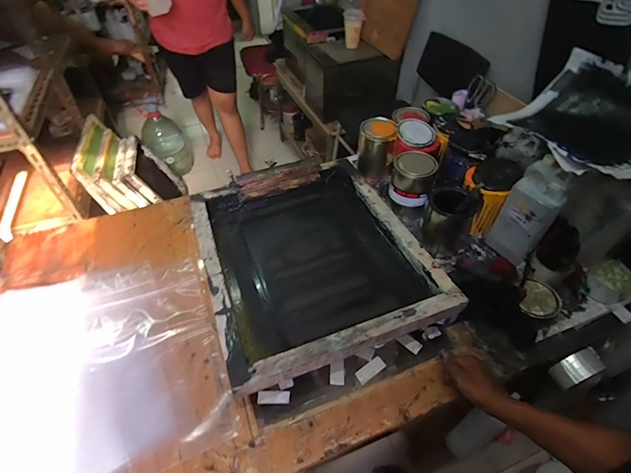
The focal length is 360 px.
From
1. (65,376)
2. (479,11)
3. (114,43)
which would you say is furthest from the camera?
(114,43)

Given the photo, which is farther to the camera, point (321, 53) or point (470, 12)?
point (321, 53)

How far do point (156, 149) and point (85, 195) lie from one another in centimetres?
54.4

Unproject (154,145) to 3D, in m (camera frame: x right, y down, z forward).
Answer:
(-0.890, -0.503, 1.997)

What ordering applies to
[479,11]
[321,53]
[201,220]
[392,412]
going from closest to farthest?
[392,412] → [201,220] → [479,11] → [321,53]

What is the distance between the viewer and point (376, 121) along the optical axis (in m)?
1.015

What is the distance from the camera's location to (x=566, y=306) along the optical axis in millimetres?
778

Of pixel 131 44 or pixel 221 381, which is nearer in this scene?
pixel 221 381

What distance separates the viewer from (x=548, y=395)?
1.027 meters

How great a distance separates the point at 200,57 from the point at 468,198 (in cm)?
155.5

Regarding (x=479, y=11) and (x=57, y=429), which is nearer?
(x=57, y=429)

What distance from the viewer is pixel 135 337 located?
736mm

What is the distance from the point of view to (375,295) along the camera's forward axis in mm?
793

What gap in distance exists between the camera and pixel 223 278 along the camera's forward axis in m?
0.754

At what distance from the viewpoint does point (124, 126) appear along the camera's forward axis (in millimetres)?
2466

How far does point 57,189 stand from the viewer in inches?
52.72

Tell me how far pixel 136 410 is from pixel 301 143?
172.9 centimetres

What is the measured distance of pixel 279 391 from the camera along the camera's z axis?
67.0 cm

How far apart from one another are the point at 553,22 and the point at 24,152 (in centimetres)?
162.6

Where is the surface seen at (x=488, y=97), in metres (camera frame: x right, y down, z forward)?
(0.509, -0.407, 1.063)

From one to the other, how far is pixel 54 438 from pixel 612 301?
3.768 feet

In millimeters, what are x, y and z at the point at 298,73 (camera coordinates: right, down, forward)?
(-90, -874, 1942)

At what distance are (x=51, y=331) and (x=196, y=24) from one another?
1476 mm
